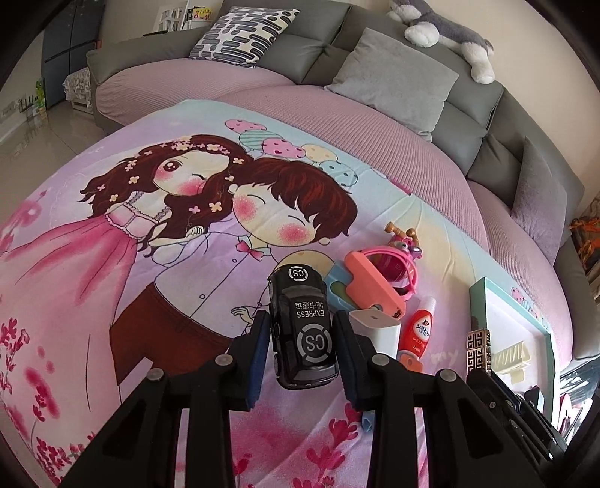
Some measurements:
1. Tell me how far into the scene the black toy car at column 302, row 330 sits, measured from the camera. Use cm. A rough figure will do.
about 10cm
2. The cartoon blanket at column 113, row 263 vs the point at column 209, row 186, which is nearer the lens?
the cartoon blanket at column 113, row 263
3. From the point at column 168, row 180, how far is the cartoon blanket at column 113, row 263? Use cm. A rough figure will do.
about 11cm
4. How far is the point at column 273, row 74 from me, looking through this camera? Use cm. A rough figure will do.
about 70cm
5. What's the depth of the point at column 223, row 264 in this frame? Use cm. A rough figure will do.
about 19cm
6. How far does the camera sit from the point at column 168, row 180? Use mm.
about 211mm
